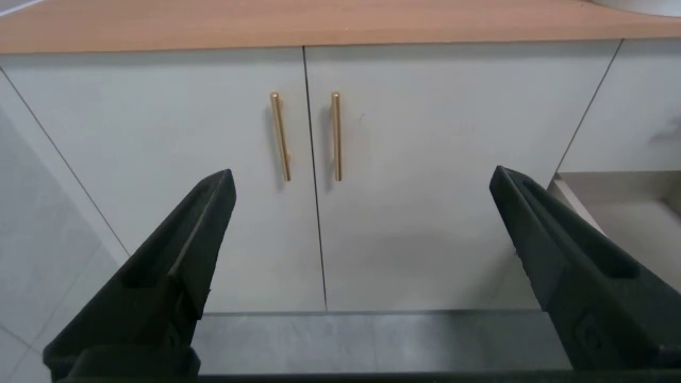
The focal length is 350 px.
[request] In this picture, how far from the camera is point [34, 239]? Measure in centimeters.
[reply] 48.5
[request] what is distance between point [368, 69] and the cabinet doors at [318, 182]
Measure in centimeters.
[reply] 19.3
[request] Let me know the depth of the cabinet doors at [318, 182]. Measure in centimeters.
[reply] 54.3
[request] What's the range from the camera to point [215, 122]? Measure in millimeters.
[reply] 471
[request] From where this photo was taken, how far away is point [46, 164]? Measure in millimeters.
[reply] 496
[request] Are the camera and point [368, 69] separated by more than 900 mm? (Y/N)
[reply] N.
